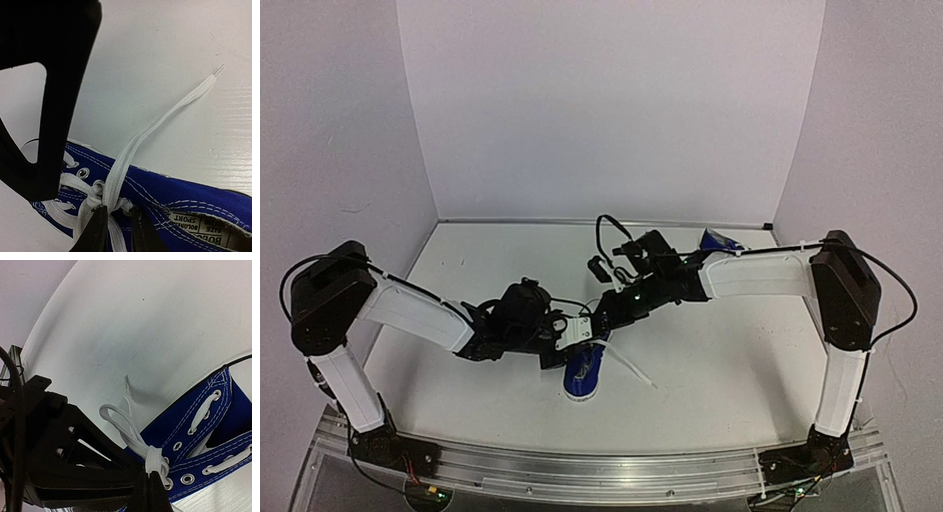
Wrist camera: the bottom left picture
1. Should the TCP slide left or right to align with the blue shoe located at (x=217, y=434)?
right
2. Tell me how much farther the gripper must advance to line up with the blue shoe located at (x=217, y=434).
about 1.4 inches
